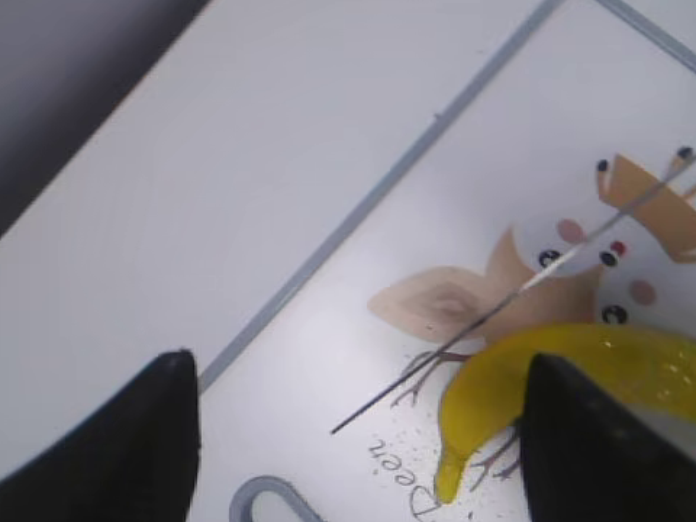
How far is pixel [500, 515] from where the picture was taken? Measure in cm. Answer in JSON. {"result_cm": 35.3}
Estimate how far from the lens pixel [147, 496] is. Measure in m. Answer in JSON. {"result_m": 0.097}
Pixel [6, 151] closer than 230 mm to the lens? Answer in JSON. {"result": false}
